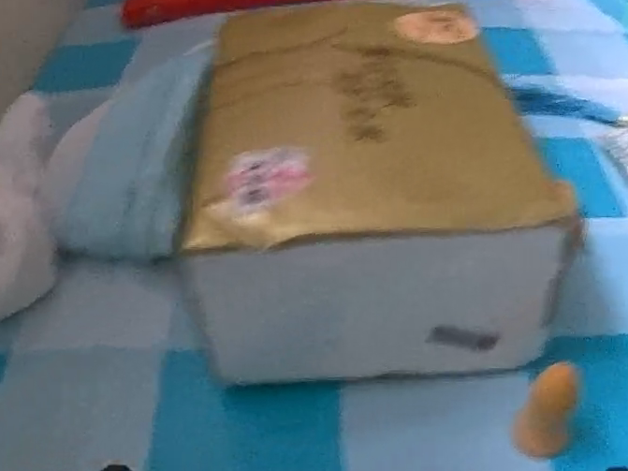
Query: How much jaw opening does the cardboard box at pixel 378,217 require? No need to be exact. Tell me briefly.
Result: Probably around 10 centimeters.
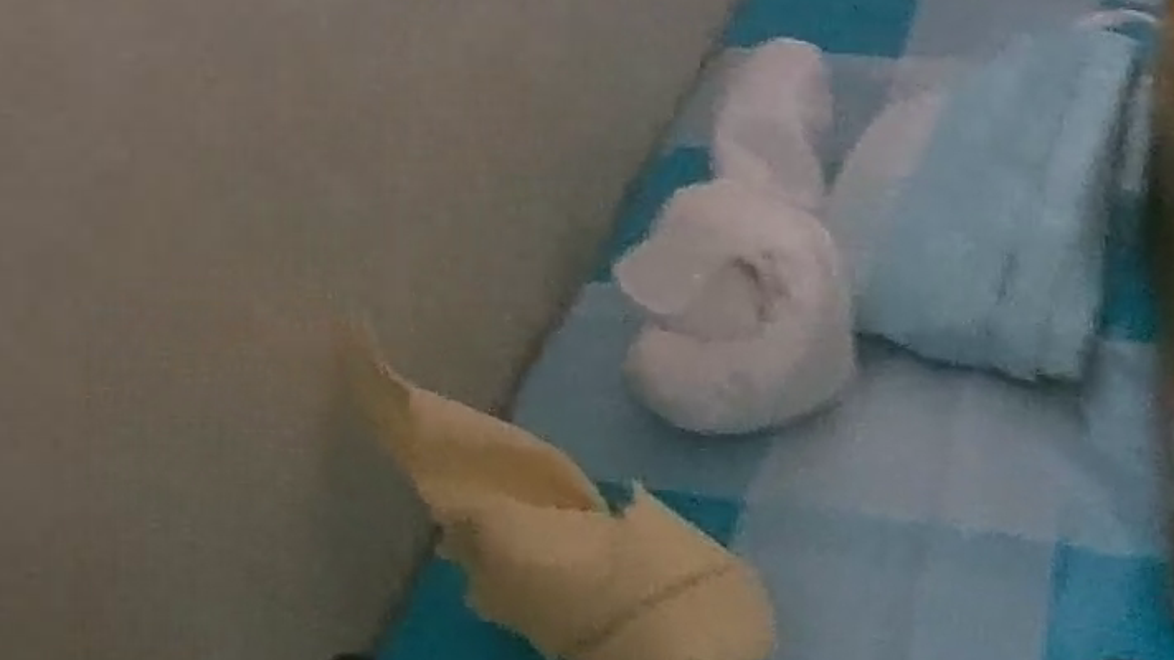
Query: How much jaw opening does the light-blue cloth at pixel 986,254 require? No need to be exact. Tell me briefly.
Result: Probably around 4 centimeters.
